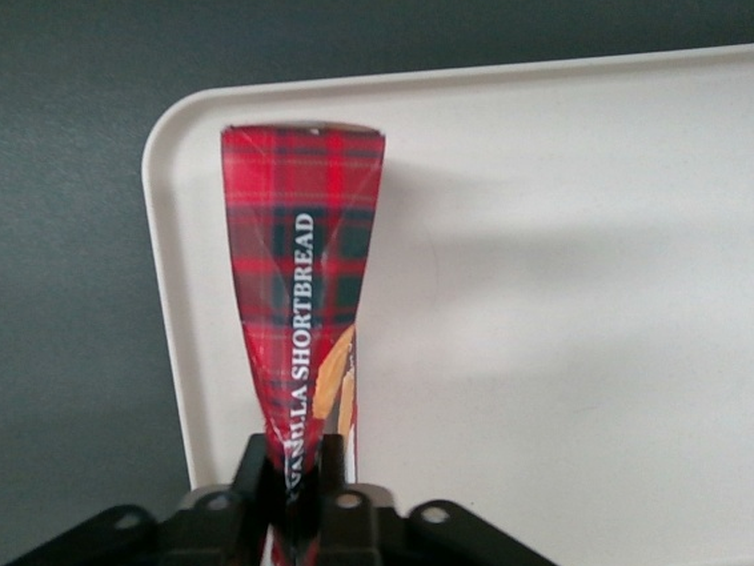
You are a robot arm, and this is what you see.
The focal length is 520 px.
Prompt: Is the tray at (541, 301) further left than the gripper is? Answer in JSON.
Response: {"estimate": false}

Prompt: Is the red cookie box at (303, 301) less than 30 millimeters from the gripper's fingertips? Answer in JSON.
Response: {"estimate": false}

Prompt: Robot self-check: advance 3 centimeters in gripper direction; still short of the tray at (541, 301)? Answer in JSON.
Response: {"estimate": true}

